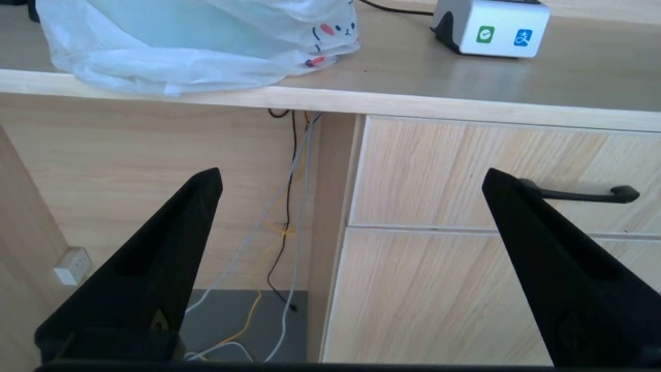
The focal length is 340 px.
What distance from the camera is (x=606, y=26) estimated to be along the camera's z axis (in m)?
0.647

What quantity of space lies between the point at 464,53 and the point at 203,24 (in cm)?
29.0

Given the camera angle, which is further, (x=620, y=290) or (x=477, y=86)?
(x=477, y=86)

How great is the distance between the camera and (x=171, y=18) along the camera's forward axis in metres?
0.231

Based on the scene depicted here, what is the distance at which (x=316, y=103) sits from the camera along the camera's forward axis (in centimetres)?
27.1

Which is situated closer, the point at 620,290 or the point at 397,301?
the point at 620,290

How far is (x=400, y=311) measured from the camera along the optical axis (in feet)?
1.594

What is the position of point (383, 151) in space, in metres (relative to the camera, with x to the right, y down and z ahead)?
(0.051, -0.042, 0.308)

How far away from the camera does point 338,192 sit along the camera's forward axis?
39.9 cm

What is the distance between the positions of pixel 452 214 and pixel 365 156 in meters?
0.130

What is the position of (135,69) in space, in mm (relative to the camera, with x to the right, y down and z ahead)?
(-127, -85, 220)

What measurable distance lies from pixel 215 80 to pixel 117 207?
2.870 ft

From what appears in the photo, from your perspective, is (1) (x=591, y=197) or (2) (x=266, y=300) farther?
(2) (x=266, y=300)

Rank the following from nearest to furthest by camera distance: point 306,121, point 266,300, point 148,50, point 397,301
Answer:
point 148,50 < point 397,301 < point 306,121 < point 266,300

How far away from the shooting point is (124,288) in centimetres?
7.3

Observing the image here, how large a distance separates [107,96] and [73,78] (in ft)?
0.100

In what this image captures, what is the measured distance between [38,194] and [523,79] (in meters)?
1.115

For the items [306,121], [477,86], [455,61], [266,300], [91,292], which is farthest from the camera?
[266,300]

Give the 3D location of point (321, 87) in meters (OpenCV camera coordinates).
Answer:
(-0.005, -0.089, 0.270)

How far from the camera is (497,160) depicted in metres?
0.320

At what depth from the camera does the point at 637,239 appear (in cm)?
41.3

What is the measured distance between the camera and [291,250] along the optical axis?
41.27 inches

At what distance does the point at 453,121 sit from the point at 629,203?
25.1 cm
